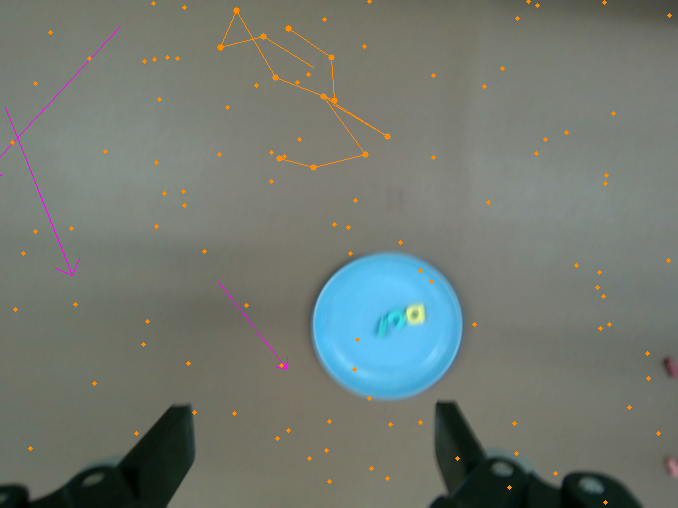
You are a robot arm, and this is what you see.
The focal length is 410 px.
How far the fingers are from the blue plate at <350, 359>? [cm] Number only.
41.3

